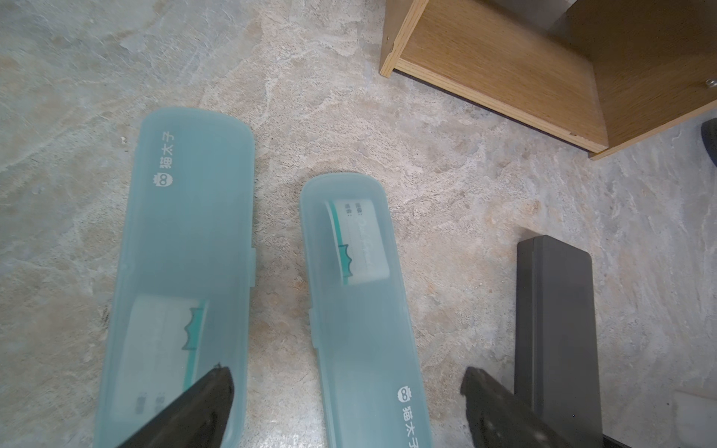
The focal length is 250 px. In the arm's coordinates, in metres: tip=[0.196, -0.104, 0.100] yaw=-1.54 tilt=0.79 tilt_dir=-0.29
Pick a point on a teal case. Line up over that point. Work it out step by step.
Teal case: at (188, 257)
Going straight down, the gripper lands at: (313, 345)
Gap right in the image ≈ -0.081 m
Gap up in the image ≈ 0.052 m
Image right, in the arm's axes = (cos(yaw), sin(yaw)) = (cos(-1.54), sin(-1.54)) = (0.031, -1.000)
Image up, in the arm's axes = (-sin(yaw), cos(yaw)) = (1.000, 0.031)
Move = gap right × image right + gap up × image up = -0.081 × (0.031, -1.000) + 0.052 × (1.000, 0.031) = (0.049, 0.083) m
Goal = tip + move = (0.196, -0.104) + (0.049, 0.083) = (0.245, -0.021) m
Length of the move = √(0.049² + 0.083²) = 0.096 m
Lined up before the move (within 0.02 m)? 0.096 ≥ 0.02, so no
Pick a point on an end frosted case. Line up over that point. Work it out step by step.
End frosted case: at (362, 333)
Going straight down, the gripper lands at: (313, 345)
Gap right in the image ≈ 0.034 m
Gap up in the image ≈ 0.006 m
Image right, in the arm's axes = (cos(yaw), sin(yaw)) = (cos(-1.54), sin(-1.54)) = (0.031, -1.000)
Image up, in the arm's axes = (-sin(yaw), cos(yaw)) = (1.000, 0.031)
Move = gap right × image right + gap up × image up = 0.034 × (0.031, -1.000) + 0.006 × (1.000, 0.031) = (0.007, -0.034) m
Goal = tip + move = (0.196, -0.104) + (0.007, -0.034) = (0.203, -0.138) m
Length of the move = √(0.007² + (-0.034)²) = 0.035 m
Lined up before the move (within 0.02 m)? 0.035 ≥ 0.02, so no
